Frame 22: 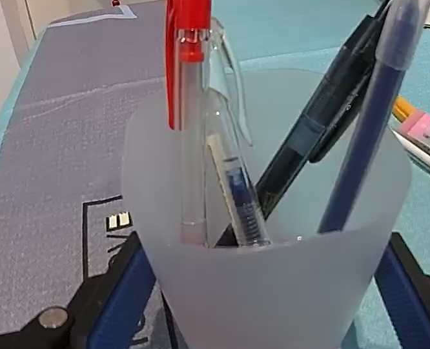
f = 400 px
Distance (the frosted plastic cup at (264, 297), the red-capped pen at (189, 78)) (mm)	59
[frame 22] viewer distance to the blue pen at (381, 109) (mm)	84
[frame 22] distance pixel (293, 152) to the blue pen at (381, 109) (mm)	32
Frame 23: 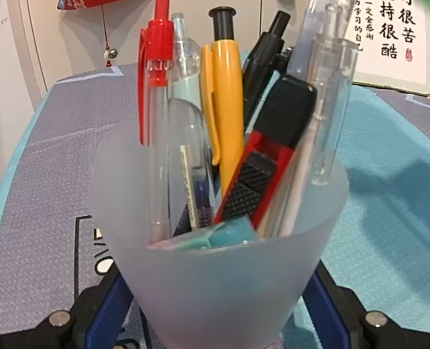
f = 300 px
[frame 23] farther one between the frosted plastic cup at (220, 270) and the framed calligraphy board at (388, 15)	framed calligraphy board
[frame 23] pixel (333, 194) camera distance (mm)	81
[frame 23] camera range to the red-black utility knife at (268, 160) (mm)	80
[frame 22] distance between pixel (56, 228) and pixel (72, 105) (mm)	117
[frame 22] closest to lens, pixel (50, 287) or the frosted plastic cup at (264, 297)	frosted plastic cup at (264, 297)
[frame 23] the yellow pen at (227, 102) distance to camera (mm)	91
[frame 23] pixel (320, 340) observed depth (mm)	84
